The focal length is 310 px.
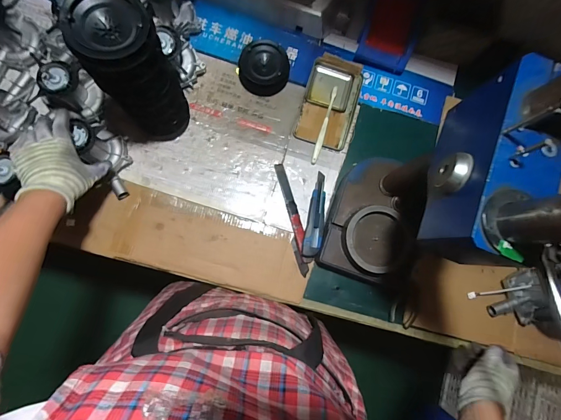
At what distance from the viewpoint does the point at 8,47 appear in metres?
0.603

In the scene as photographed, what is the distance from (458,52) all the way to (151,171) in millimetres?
742

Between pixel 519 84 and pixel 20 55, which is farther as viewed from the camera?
pixel 20 55

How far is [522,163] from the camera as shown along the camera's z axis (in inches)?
11.33

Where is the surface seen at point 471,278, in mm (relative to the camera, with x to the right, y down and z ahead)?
(419, 151, 675)

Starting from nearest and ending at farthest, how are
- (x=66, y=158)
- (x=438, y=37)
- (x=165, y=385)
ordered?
(x=165, y=385)
(x=66, y=158)
(x=438, y=37)

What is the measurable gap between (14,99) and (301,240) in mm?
630

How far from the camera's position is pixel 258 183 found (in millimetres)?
650

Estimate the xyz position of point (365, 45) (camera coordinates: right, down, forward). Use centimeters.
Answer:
(18.9, -36.5, 68.2)

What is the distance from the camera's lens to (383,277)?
0.638 m

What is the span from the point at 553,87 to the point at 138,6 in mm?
452

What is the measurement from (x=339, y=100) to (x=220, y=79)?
0.886ft

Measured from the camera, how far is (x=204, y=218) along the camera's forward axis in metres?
0.628

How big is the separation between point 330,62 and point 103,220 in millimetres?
584

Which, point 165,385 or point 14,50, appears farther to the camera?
point 14,50

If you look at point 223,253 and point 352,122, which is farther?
point 352,122

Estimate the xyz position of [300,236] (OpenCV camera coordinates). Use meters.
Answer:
(0.042, 0.055, 0.635)

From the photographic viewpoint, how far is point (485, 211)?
27.7 cm

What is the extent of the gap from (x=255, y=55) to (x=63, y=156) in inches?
16.04

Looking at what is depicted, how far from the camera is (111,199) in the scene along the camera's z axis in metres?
0.611

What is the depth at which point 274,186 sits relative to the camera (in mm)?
653

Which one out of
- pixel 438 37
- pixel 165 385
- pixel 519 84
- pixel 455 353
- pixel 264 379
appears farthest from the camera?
pixel 438 37

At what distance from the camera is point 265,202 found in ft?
2.114
